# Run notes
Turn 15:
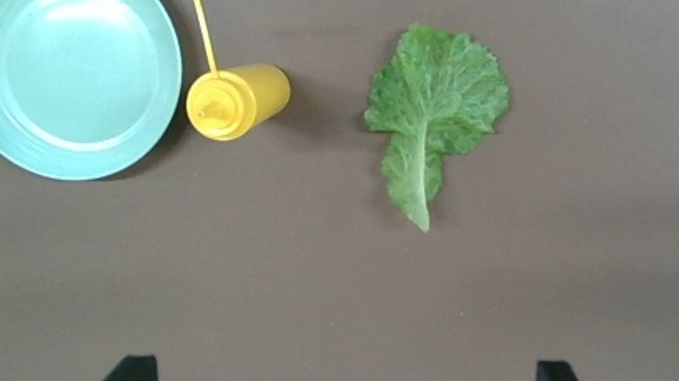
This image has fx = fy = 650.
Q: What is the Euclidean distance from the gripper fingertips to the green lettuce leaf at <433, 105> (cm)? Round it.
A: 40 cm
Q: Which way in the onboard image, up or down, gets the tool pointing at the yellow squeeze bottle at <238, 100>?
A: Up
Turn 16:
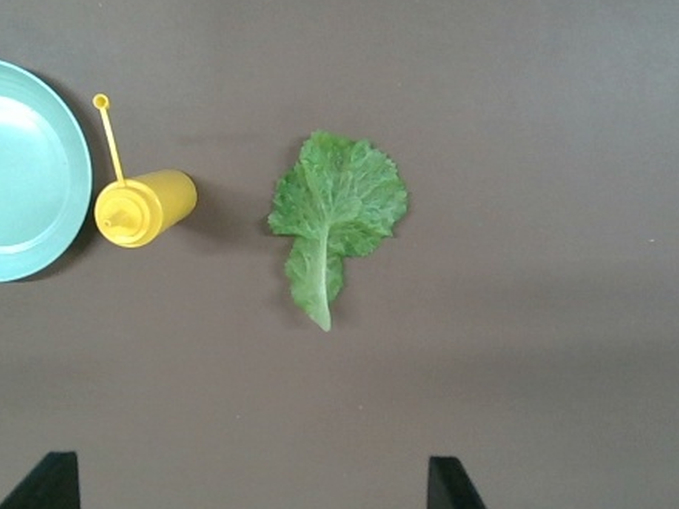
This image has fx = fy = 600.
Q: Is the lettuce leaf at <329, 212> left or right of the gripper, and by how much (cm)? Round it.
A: 4 cm right
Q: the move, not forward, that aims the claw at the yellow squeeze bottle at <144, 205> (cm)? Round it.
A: 9 cm left and 6 cm up
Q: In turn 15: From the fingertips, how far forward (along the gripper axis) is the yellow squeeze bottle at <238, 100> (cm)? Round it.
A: 27 cm
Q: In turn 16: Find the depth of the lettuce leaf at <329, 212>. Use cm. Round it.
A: 53 cm
